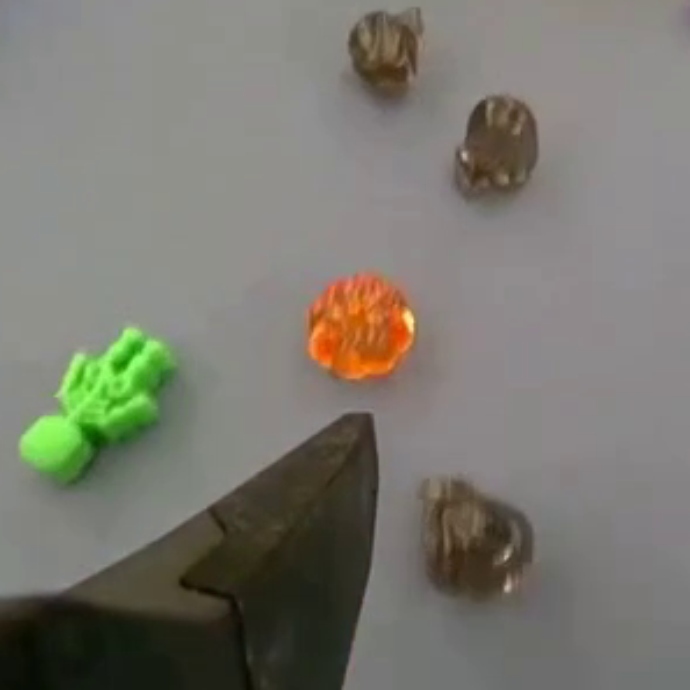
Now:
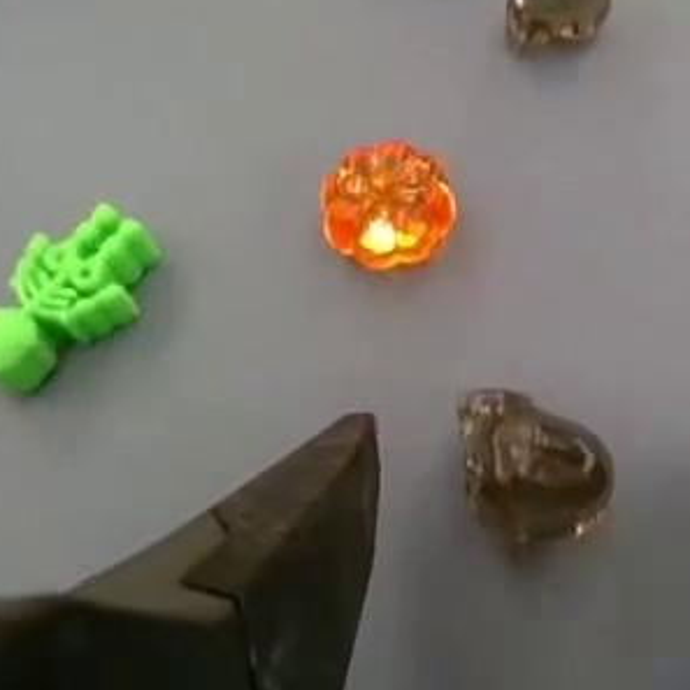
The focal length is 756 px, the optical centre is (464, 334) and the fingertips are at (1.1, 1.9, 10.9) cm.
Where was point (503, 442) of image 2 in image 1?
[450, 520]
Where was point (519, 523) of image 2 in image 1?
[463, 585]
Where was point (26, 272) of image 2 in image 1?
[70, 386]
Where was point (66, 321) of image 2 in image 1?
[103, 425]
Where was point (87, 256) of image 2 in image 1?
[118, 371]
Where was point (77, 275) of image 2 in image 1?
[111, 387]
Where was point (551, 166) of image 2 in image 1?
[492, 291]
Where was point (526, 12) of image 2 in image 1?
[470, 163]
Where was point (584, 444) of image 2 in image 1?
[513, 522]
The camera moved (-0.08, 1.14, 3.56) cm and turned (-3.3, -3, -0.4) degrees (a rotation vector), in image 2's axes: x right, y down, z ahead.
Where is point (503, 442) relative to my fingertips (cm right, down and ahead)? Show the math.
In image 1: (450, 520)
Lens distortion: small
Corrected for the turn = (450, 520) rotated by (3.3, 3, 0.4) degrees = (488, 475)
Disparity in y = 475 - 442 = 33 px
Pixels from centre = 475 - 334 = 141 px
Depth = (focal length * move down - pixels from centre * move ahead) / disparity = (756 * 1.14 - 141 * 3.56) / 33 = (861.84 - 501.96) / 33 = 359.88 / 33 = 10.9 cm
Right of the camera = (x - centre x) * depth / focal length = (503 - 464) * 10.9 / 756 = 0.6 cm
Down from the camera = (y - centre y) * depth / focal length = (442 - 334) * 10.9 / 756 = 1.6 cm
From the fingertips = (right, down, depth) - fingertips = (0.6, 1.6, 10.9) - (1.1, 1.9, 10.9) = (-0.5, -0.3, 0.0) cm
If I closed now, would that point be between the fingertips? yes
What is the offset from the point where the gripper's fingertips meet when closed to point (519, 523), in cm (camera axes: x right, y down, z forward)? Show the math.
In image 1: (463, 585)
Lens distortion: small
Corrected for the turn = (463, 585) rotated by (3.3, 3, 0.4) degrees = (501, 538)
Disparity in x = 501 - 519 = -18 px
Pixels from centre = 501 - 464 = 37 px
Depth = (focal length * move right - pixels from centre * move ahead) / disparity = (756 * (-0.08) - 37 * 3.56) / (-18) = (-60.48 - 131.72) / (-18) = -192.2 / (-18) = 10.7 cm
Right of the camera = (x - centre x) * depth / focal length = (519 - 464) * 10.7 / 756 = 0.8 cm
Down from the camera = (y - centre y) * depth / focal length = (523 - 334) * 10.7 / 756 = 2.7 cm
From the fingertips = (right, down, depth) - fingertips = (0.8, 2.7, 10.7) - (1.1, 1.9, 10.9) = (-0.3, 0.8, -0.2) cm
If I closed now, would that point be between the fingertips? yes
